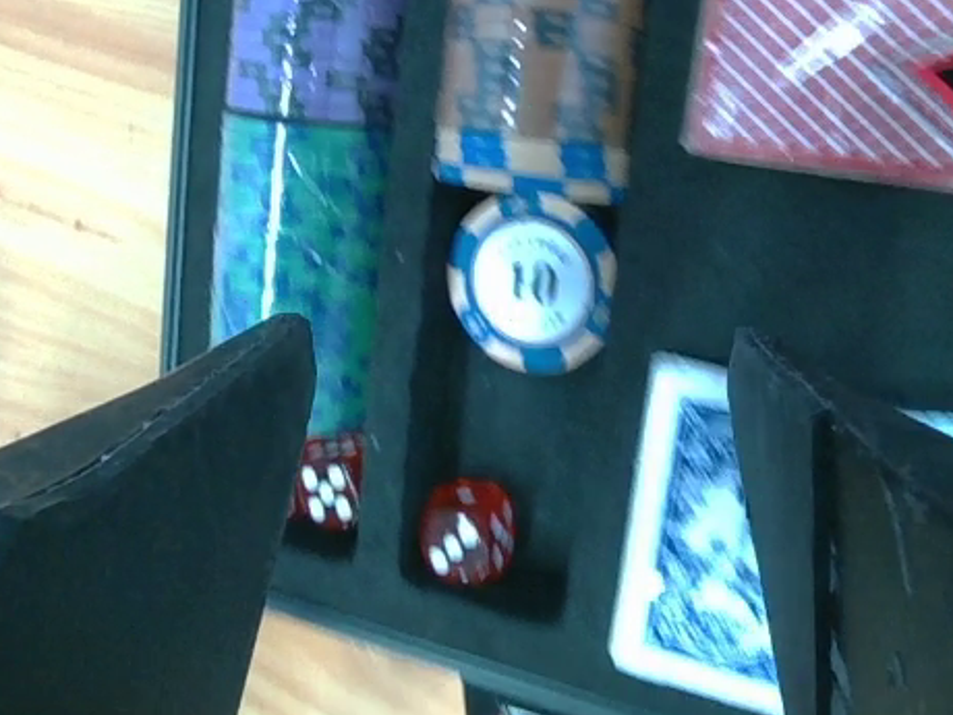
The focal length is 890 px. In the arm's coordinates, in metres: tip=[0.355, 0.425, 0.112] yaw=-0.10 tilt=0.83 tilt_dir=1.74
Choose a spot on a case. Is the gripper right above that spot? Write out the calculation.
Case: pixel (918, 289)
Spot straight below the gripper: (589, 295)
Gap right in the image: about 0.066 m
Gap up in the image: about 0.006 m
Image right, in the arm's axes = (cos(yaw), sin(yaw)) = (cos(-0.10), sin(-0.10)) = (0.995, -0.100)
Image up, in the arm's axes = (-sin(yaw), cos(yaw)) = (0.100, 0.995)
Move = gap right * image right + gap up * image up = 0.066 * (0.995, -0.100) + 0.006 * (0.100, 0.995) = (0.066, -0.001) m
New position = tip + move = (0.355, 0.425) + (0.066, -0.001) = (0.421, 0.424) m
Length of the move = sqrt(0.066^2 + (-0.001)^2) = 0.066 m
Lined up (within 0.02 m)? 0.066 >= 0.02, so no
